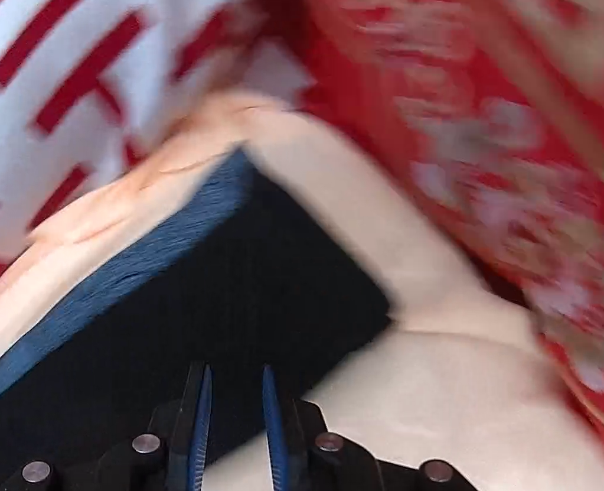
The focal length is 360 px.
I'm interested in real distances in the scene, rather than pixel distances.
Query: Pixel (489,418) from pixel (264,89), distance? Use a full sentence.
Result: Pixel (264,89) lies at a distance from pixel (489,418) of about 305 mm.
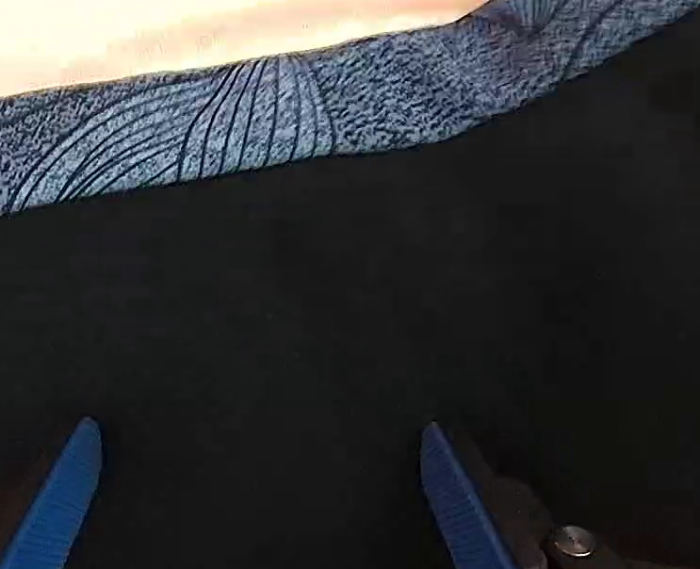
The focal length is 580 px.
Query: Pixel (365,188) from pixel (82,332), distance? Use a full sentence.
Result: Pixel (82,332) lies at a distance from pixel (365,188) of about 87 mm.
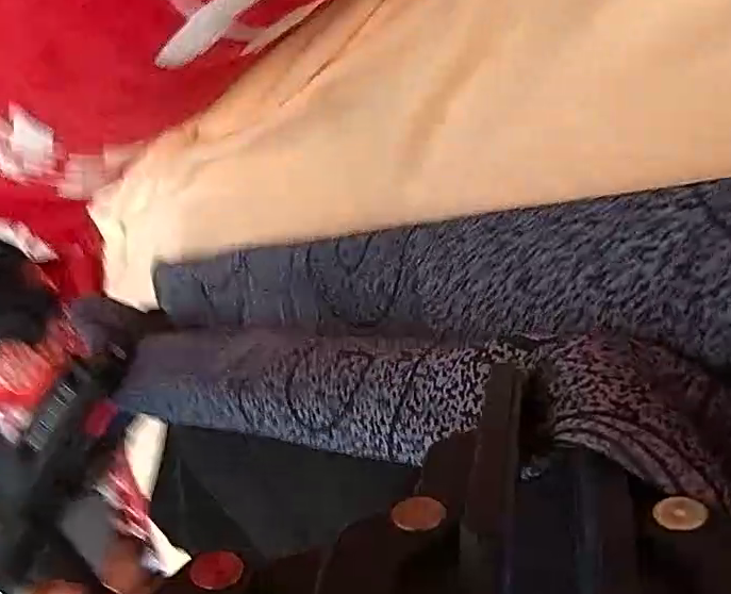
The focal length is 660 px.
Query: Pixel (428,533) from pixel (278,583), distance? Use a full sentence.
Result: Pixel (278,583) lies at a distance from pixel (428,533) of about 21 mm.
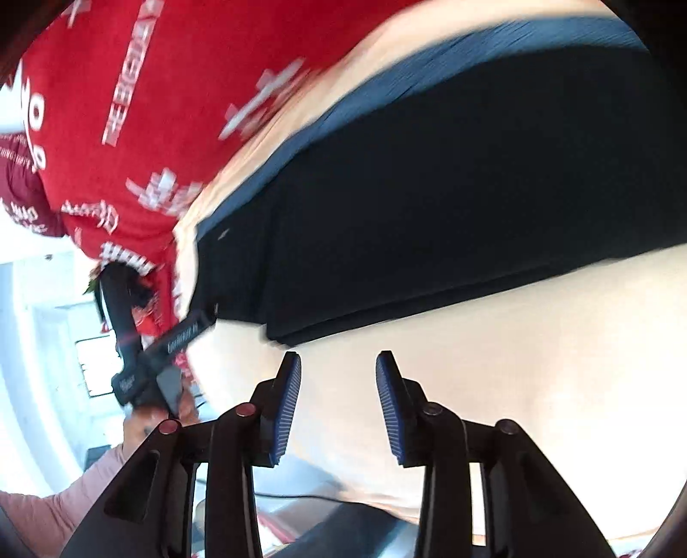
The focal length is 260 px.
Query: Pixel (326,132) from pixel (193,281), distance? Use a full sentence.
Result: Pixel (193,281) lies at a distance from pixel (326,132) of about 546 mm.
